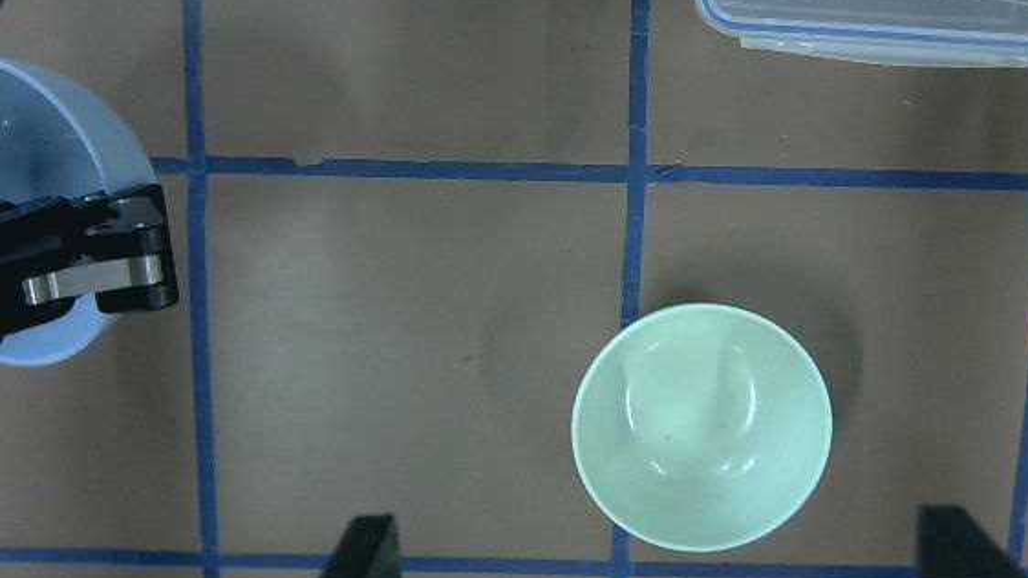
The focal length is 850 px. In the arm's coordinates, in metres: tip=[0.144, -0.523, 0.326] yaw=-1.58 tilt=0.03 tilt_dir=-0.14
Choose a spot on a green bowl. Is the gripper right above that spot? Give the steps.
Green bowl: pixel (701, 432)
Spot straight below the gripper: (609, 278)
Error right in the picture ≈ 0.052 m
Error up in the picture ≈ -0.092 m
Picture right, in the arm's axes = (cos(yaw), sin(yaw)) = (cos(-1.58), sin(-1.58)) = (-0.009, -1.000)
Picture up, in the arm's axes = (-sin(yaw), cos(yaw)) = (1.000, -0.009)
Move = error right · picture right + error up · picture up = 0.052 · (-0.009, -1.000) + (-0.092) · (1.000, -0.009) = (-0.092, -0.051) m
New position = tip + move = (0.144, -0.523) + (-0.092, -0.051) = (0.052, -0.574) m
Length of the move = √((-0.092)² + (-0.051)²) = 0.105 m
Lined up (within 0.02 m)? 0.105 ≥ 0.02, so no
